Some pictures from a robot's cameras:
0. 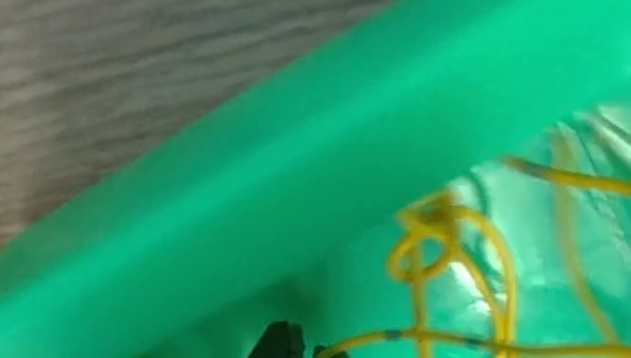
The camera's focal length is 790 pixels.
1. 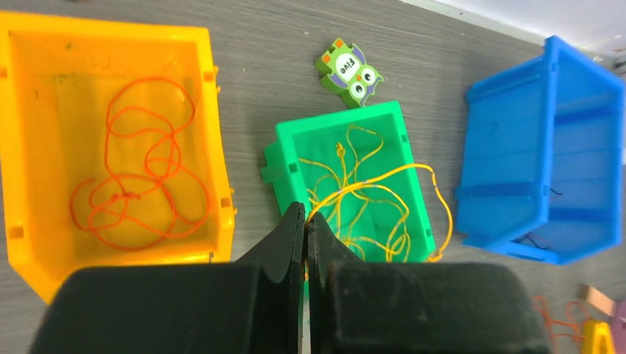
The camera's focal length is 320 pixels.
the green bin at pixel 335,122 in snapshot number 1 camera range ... 26 centimetres
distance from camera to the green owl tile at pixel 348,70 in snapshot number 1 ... 34 centimetres
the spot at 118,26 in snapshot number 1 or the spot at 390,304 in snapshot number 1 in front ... the spot at 390,304 in snapshot number 1
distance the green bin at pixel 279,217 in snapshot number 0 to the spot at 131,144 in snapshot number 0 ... 7 centimetres
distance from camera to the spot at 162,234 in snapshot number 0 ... 9 centimetres
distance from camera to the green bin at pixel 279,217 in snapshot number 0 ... 9 centimetres
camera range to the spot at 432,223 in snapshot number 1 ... 40 centimetres
